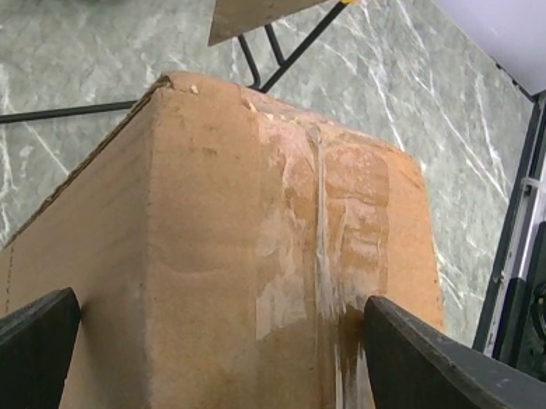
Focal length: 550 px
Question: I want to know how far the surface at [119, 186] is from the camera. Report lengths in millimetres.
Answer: 136 millimetres

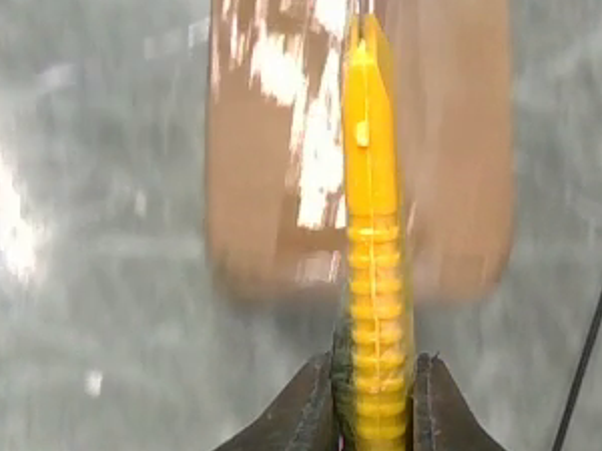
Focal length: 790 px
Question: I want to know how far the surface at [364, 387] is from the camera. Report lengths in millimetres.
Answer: 122 millimetres

